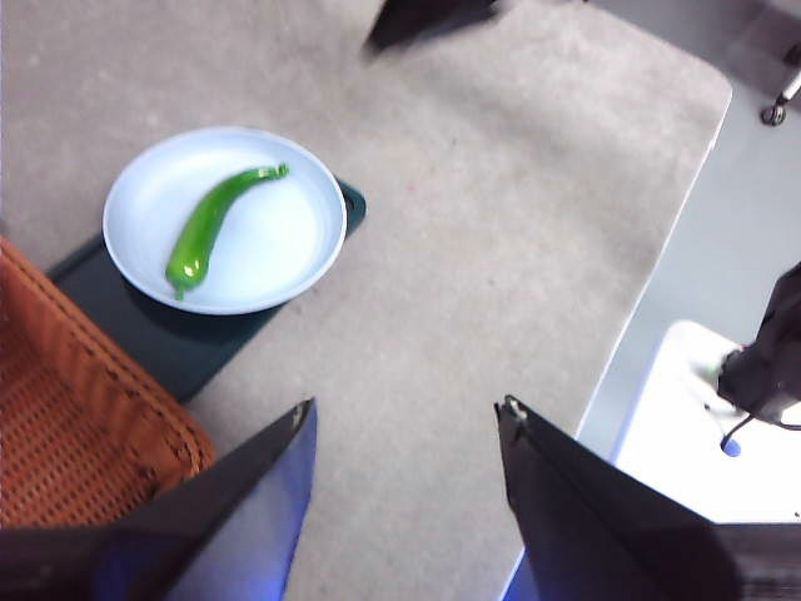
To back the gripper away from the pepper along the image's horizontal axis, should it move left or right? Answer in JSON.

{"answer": "right"}

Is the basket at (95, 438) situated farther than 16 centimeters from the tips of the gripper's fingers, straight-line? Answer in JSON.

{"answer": true}

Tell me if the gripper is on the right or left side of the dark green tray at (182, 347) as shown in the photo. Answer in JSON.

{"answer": "right"}

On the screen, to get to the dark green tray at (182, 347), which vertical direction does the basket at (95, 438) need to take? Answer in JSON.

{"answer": "up"}

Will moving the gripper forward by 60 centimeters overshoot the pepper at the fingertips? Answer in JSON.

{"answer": true}

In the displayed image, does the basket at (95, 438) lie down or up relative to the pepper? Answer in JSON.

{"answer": "down"}

